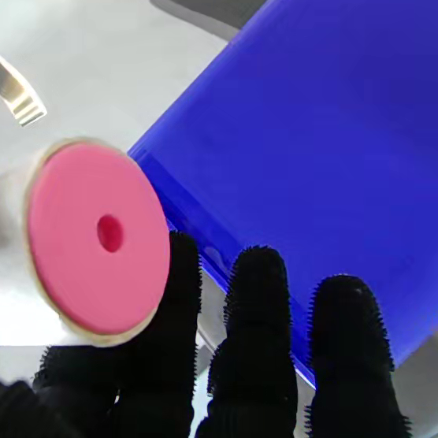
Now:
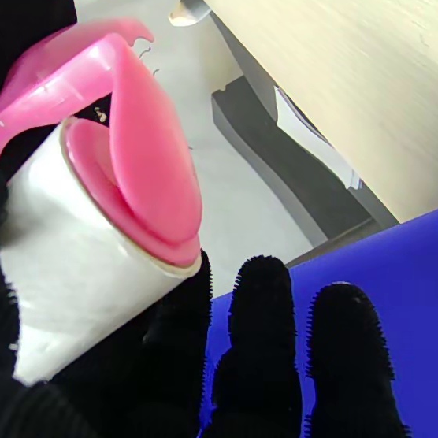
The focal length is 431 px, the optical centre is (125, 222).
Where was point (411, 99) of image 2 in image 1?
out of view
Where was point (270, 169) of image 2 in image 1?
[217, 22]
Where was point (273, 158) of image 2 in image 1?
[217, 10]
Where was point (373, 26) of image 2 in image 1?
out of view
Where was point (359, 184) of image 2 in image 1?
out of view
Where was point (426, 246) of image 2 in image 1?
out of view
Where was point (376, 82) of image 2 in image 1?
out of view
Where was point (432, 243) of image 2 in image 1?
out of view
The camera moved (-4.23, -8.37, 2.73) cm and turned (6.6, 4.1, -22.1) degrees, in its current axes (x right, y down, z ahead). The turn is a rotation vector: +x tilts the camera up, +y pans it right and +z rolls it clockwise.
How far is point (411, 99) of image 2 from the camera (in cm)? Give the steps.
Same point in image 1: out of view, so can't triangulate
Estimated depth ≈ 32.8 cm
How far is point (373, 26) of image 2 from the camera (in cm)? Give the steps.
Same point in image 1: out of view, so can't triangulate
Estimated depth ≈ 32.8 cm
